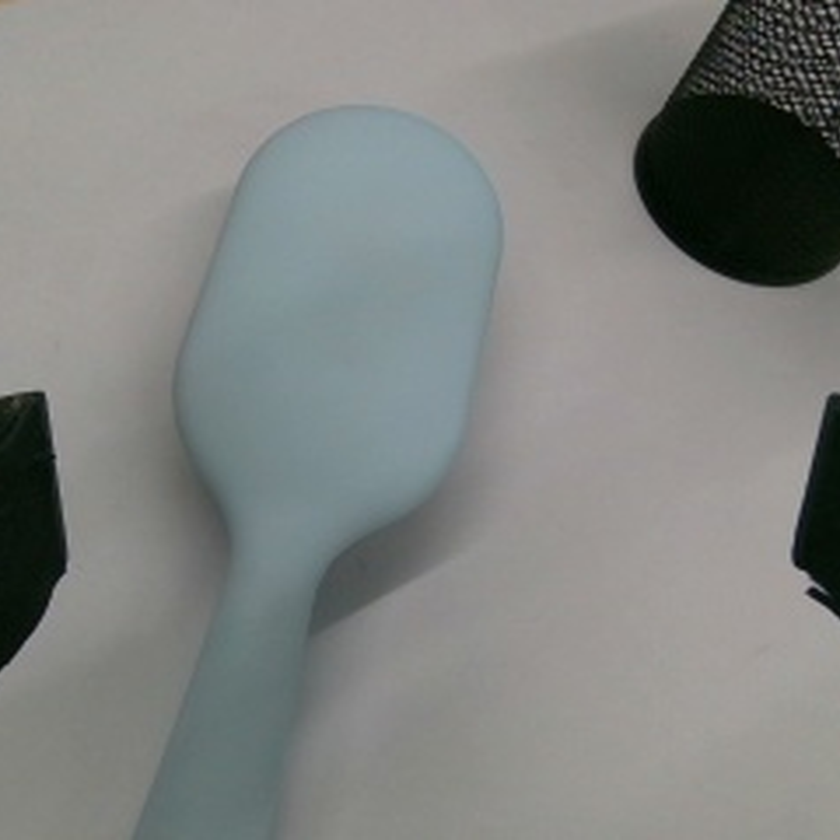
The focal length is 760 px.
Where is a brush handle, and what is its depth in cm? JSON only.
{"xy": [218, 778], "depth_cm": 15.3}
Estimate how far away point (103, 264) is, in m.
0.23
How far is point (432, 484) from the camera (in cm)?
18.0
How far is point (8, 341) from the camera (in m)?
0.21
